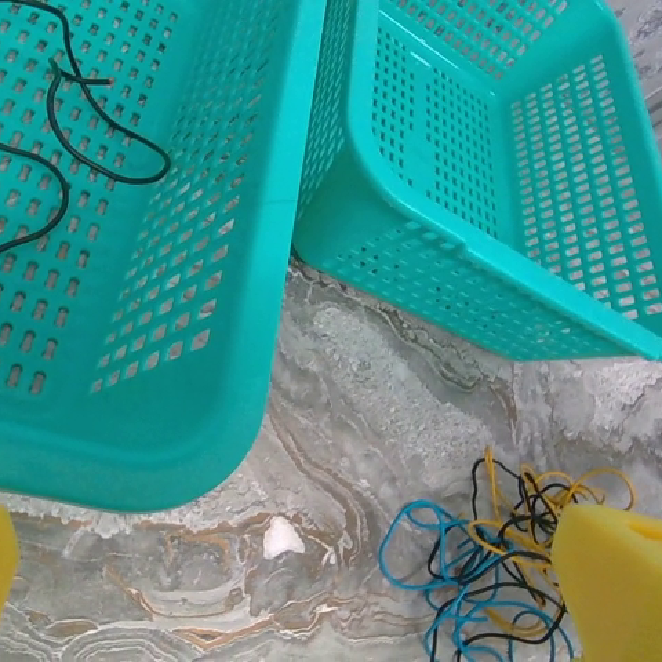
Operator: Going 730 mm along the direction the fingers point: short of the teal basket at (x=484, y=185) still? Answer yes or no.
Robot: No
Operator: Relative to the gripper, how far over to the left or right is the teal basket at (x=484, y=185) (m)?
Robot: Close to 0.167 m right.
